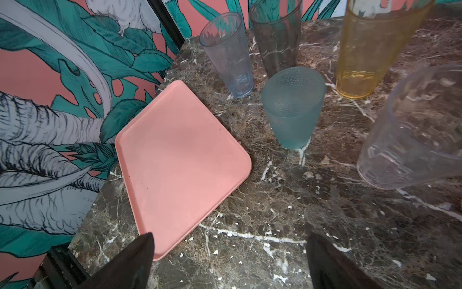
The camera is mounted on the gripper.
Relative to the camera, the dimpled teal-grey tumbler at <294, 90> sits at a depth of 215 millimetres.
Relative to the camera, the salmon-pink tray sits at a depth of 378 millimetres.
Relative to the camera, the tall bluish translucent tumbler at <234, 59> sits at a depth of 300 millimetres.
